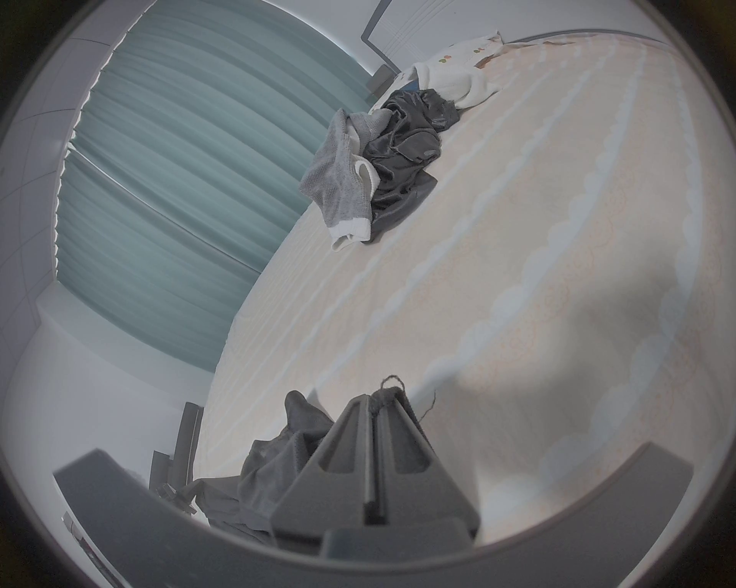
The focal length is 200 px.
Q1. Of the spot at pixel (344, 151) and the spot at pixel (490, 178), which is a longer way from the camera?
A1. The spot at pixel (344, 151)

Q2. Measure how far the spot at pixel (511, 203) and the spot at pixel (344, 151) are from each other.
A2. Approximately 20.5cm

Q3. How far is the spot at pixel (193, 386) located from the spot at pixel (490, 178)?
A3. Approximately 288.8cm

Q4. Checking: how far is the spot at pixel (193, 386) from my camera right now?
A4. Approximately 170.2cm

